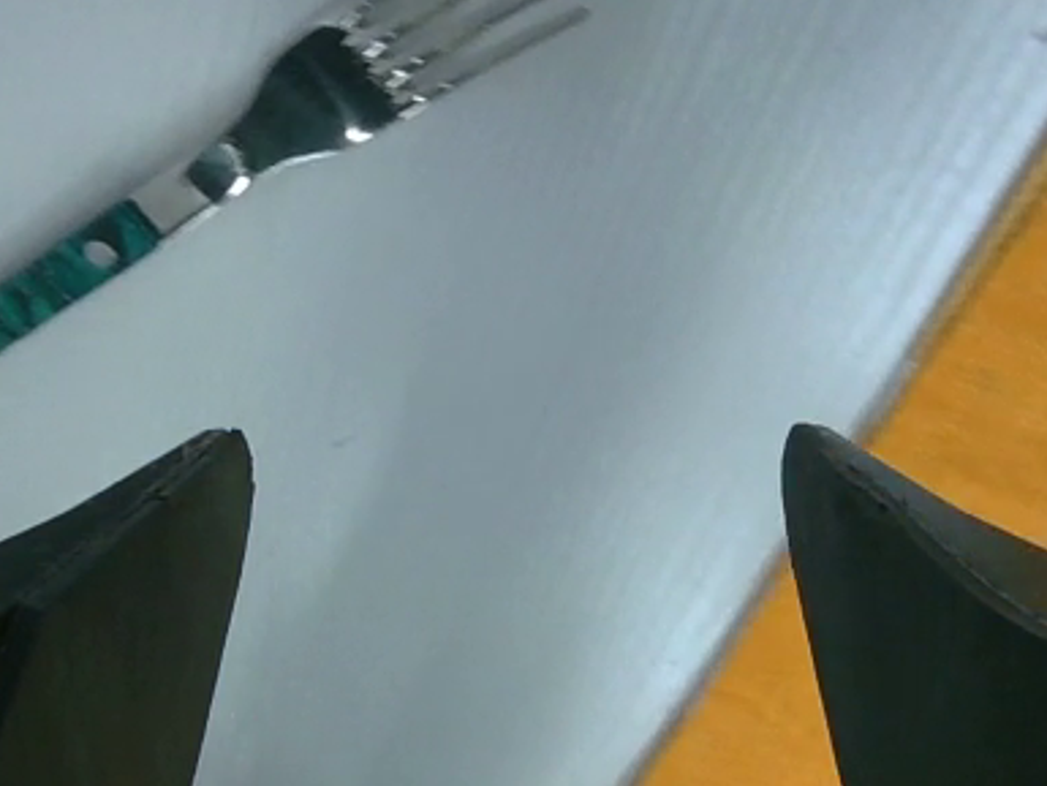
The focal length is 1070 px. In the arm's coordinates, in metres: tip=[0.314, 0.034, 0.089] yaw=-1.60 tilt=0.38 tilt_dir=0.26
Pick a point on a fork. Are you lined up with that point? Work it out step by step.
Fork: pixel (417, 39)
Going straight down, the gripper lands at: (559, 232)
Error right in the image ~ -0.027 m
Error up in the image ~ 0.039 m
Image right, in the arm's axes = (cos(yaw), sin(yaw)) = (cos(-1.60), sin(-1.60)) = (-0.029, -1.000)
Image up, in the arm's axes = (-sin(yaw), cos(yaw)) = (1.000, -0.029)
Move = error right * image right + error up * image up = -0.027 * (-0.029, -1.000) + 0.039 * (1.000, -0.029) = (0.040, 0.026) m
New position = tip + move = (0.314, 0.034) + (0.040, 0.026) = (0.354, 0.060) m
Distance to move = sqrt(0.040**2 + 0.026**2) = 0.048 m
Lined up (within 0.02 m)? 0.048 >= 0.02, so no
